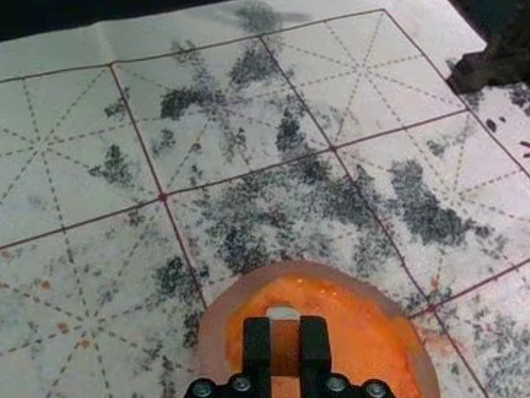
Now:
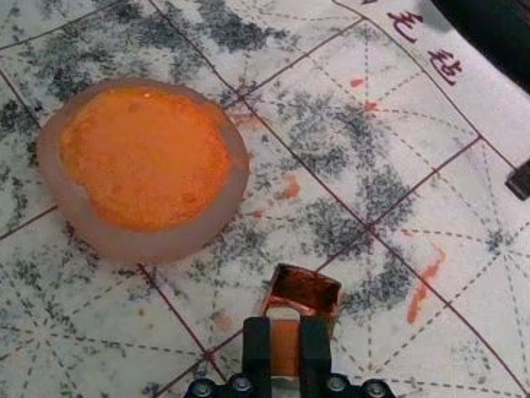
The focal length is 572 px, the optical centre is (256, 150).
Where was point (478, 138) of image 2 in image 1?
out of view
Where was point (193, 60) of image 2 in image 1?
[381, 246]
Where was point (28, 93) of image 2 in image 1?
[196, 252]
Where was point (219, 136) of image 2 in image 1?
[410, 368]
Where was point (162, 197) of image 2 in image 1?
out of view
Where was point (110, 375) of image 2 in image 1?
out of view
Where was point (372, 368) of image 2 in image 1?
out of view
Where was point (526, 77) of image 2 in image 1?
out of view
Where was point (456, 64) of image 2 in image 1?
out of view
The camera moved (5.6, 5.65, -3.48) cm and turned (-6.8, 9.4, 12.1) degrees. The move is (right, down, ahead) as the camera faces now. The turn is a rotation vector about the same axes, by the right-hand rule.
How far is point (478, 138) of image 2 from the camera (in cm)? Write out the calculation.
Match in image 1: out of view, so can't triangulate
Estimated depth ≈ 32.1 cm
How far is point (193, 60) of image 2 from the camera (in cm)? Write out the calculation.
Match in image 1: (381, 246)
Lens distortion: small
With the camera's turn undone = (381, 246) rotated by (6.8, -9.4, -12.1) degrees = (295, 159)
Shift in x = 295 - 193 = 102 px
Pixels from centre = 295 - 256 = 39 px
Depth = (focal length × move right - pixels from centre × move ahead) / shift = (572 × 5.6 - 39 × (-3.48)) / 102 = (3203.2 - (-135.72)) / 102 = 3338.92 / 102 = 32.7 cm
